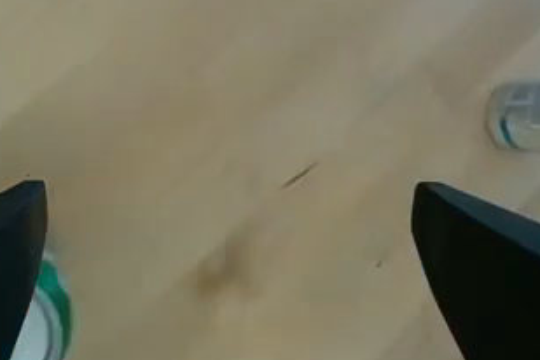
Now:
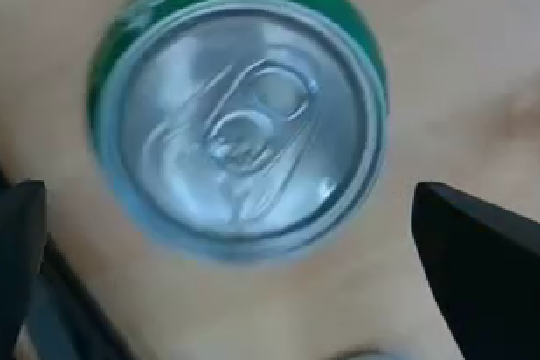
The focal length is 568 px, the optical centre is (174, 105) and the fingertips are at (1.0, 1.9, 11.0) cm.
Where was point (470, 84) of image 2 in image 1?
[178, 262]
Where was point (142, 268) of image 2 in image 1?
out of view
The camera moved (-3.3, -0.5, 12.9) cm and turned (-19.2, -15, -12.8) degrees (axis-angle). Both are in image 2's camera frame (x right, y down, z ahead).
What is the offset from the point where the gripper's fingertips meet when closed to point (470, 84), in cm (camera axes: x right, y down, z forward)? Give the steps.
Same point in image 1: (178, 262)
Lens distortion: small
Without the rotation = (178, 262) rotated by (19.2, 15, 12.8) degrees = (314, 84)
Parallax in x = 314 − 470 = -156 px
Pixels from centre = 314 − 174 = 140 px
Depth = (focal length × move right − pixels from centre × move ahead) / parallax = (568 × (-3.3) − 140 × 12.9) / (-156) = (-1874.4 − 1806) / (-156) = -3680.4 / (-156) = 23.6 cm
Right of the camera = (x − centre x) × depth / focal length = (470 − 174) × 23.6 / 568 = 12.3 cm
Down from the camera = (y − centre y) × depth / focal length = (84 − 105) × 23.6 / 568 = -0.9 cm
Offset = (right, down, depth) − fingertips = (12.3, -0.9, 23.6) − (1.0, 1.9, 11.0) = (11.3, -2.8, 12.6) cm
If I closed now, would that point be between the fingertips? no
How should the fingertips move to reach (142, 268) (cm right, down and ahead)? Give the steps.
Same point in image 1: out of view, so can't triangulate
Estimated depth ≈ 27.0 cm
Right of the camera = (x − centre x) × depth / focal length = (142 − 174) × 27.0 / 568 = -1.5 cm
Down from the camera = (y − centre y) × depth / focal length = (268 − 105) × 27.0 / 568 = 7.7 cm
Offset = (right, down, depth) − fingertips = (-1.5, 7.7, 27.0) − (1.0, 1.9, 11.0) = (-2.5, 5.8, 16.0) cm
If I closed now, would that point be between the fingertips? no
